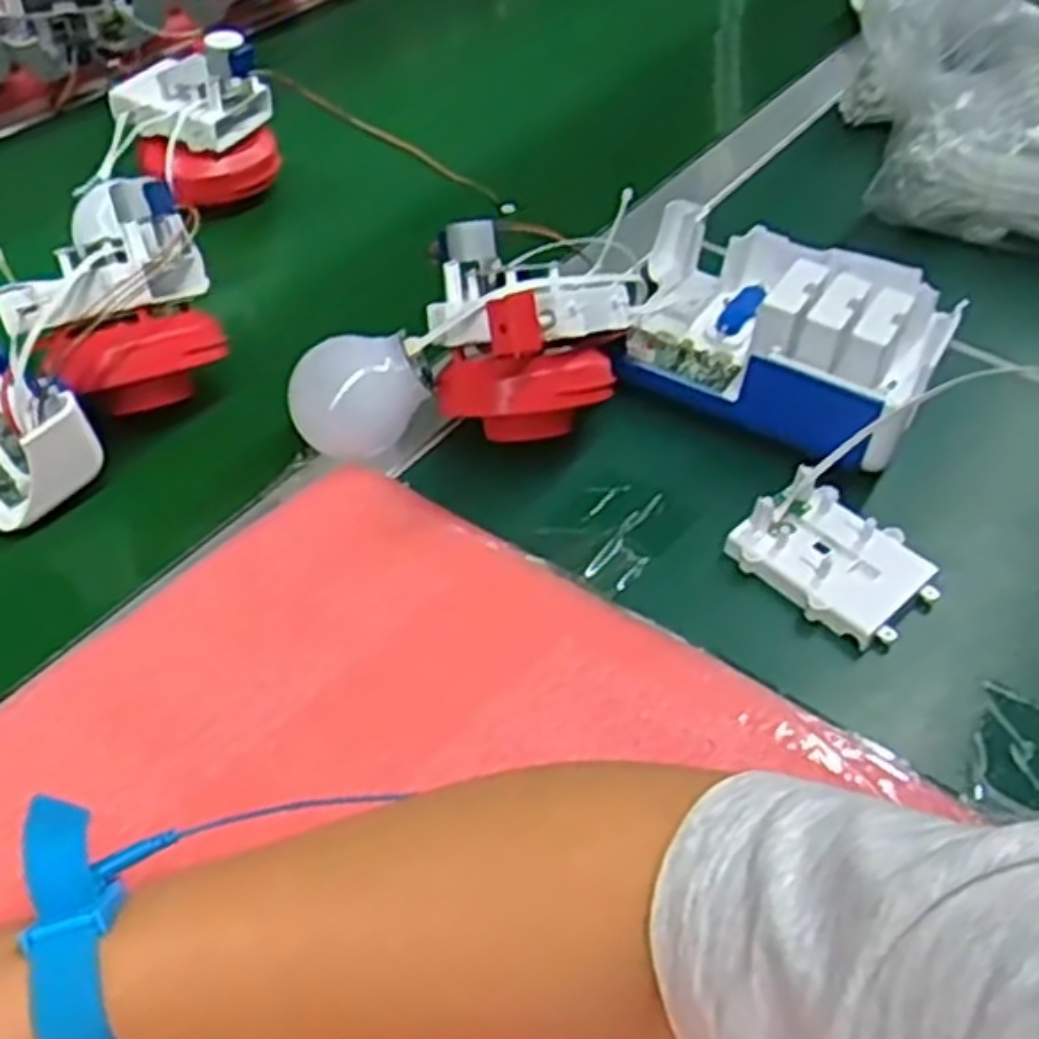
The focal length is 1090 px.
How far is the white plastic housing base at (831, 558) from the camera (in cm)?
51.3
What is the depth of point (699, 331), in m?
0.519
